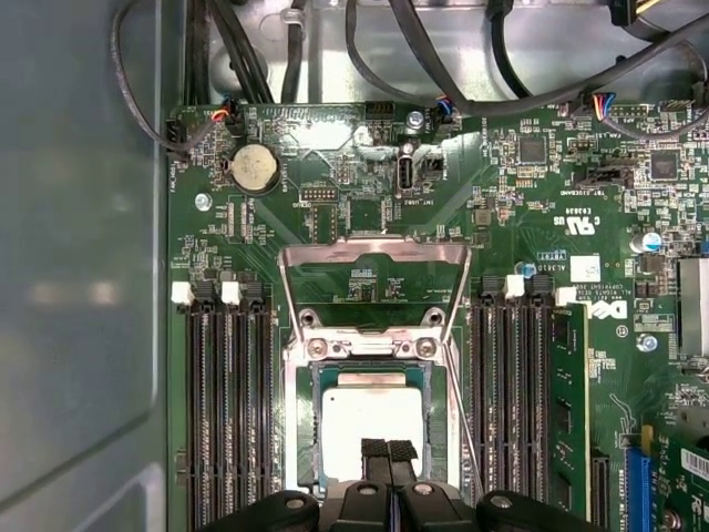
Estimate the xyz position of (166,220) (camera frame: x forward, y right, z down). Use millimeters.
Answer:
(195, -84, -23)

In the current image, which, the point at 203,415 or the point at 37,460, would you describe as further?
the point at 203,415

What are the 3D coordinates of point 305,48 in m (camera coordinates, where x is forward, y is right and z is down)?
(0.212, -0.024, -0.109)

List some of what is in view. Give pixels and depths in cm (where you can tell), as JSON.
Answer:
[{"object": "dull silver-grey square cpu", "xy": [371, 405], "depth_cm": 18.3}, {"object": "thin metal-frame cpu cover", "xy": [371, 253]}]

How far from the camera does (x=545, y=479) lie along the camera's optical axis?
0.615 feet

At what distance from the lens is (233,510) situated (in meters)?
0.190

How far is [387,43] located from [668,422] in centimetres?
21.2

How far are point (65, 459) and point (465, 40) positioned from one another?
23.2 centimetres

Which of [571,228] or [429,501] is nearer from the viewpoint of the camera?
[429,501]

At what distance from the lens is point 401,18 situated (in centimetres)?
13.5

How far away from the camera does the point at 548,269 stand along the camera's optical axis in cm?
19.2

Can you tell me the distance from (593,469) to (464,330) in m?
0.077

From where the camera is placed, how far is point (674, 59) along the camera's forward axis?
0.674 ft

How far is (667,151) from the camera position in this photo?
193 millimetres

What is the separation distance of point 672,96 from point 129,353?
267mm

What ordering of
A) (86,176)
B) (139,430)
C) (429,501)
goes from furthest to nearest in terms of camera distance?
(139,430) → (86,176) → (429,501)

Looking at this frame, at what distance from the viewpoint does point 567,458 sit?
6.74 inches

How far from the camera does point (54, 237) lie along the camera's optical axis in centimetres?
12.7
